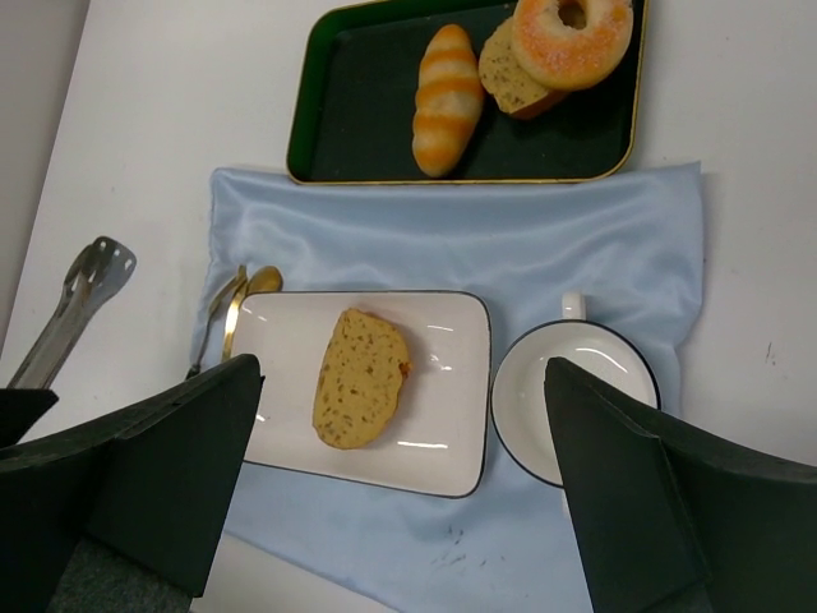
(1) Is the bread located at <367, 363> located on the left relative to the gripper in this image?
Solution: Yes
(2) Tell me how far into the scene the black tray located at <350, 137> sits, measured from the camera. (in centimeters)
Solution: 48
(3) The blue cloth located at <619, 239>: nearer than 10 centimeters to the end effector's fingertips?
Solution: No
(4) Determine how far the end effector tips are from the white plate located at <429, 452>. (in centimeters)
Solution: 25
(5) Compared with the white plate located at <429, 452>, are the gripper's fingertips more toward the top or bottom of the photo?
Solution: Top
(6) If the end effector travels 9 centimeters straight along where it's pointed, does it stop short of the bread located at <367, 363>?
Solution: Yes
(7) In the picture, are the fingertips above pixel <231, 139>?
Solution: No
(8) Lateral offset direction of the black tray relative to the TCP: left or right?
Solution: left
